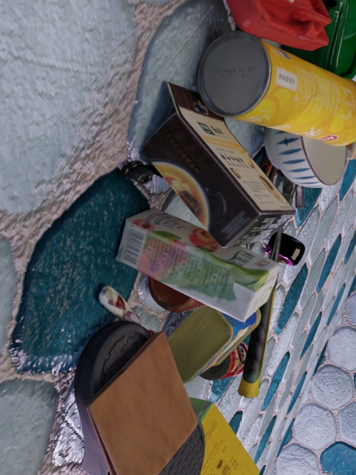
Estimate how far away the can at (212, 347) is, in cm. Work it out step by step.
Edges: (185, 383), (258, 310)
Actual size ≈ 11.6 cm
Size in the image = √((258 - 185)² + (383 - 310)²) = 103 px
Focal length ≈ 650 px
Depth = focal length · actual size / size in the image = 650 · 11.6 / 103 = 73.2 cm
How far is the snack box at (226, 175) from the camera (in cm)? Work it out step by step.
Edges: (167, 84), (287, 219)
Actual size ≈ 14.8 cm
Size in the image = √((287 - 167)² + (219 - 84)²) = 181 px
Depth = focal length · actual size / size in the image = 650 · 14.8 / 181 = 53.1 cm
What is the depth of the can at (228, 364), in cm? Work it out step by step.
Edges: (203, 378), (246, 345)
Actual size ≈ 7.5 cm
Size in the image = √((246 - 203)² + (378 - 345)²) = 54 px
Depth = focal length · actual size / size in the image = 650 · 7.5 / 54 = 90.3 cm
